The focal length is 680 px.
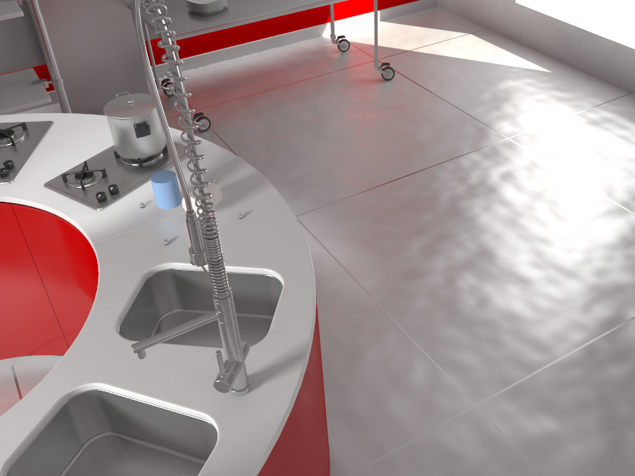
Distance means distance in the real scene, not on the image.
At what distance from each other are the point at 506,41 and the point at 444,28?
58 centimetres

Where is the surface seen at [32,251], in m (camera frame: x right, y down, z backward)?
(-1.02, 0.05, -2.49)

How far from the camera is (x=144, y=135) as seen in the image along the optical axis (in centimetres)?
238

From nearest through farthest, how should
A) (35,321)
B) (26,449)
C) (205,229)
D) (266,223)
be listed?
1. (205,229)
2. (26,449)
3. (266,223)
4. (35,321)

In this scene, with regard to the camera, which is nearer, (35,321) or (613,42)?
(35,321)

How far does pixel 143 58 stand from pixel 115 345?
0.78 meters

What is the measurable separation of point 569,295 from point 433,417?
95cm

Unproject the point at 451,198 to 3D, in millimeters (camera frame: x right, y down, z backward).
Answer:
(736, -218, -3733)

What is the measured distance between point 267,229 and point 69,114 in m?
1.21

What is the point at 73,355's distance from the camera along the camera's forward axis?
1.75 metres

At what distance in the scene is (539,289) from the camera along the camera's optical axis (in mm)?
3105

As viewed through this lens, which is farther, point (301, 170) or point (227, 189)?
point (301, 170)

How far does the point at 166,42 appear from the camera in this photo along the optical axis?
1.14 metres

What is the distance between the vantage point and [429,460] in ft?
7.99

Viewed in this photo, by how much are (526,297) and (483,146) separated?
4.47ft

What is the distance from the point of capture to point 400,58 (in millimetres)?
5280

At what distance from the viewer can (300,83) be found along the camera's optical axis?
197 inches

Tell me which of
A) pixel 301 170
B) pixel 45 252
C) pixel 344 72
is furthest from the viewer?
pixel 344 72

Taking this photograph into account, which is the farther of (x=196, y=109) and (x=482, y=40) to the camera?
(x=482, y=40)

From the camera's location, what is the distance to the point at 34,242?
245 cm

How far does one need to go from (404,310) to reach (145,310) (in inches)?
54.5

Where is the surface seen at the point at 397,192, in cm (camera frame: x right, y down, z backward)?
(45, -26, -381)

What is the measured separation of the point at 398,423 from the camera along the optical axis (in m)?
2.57
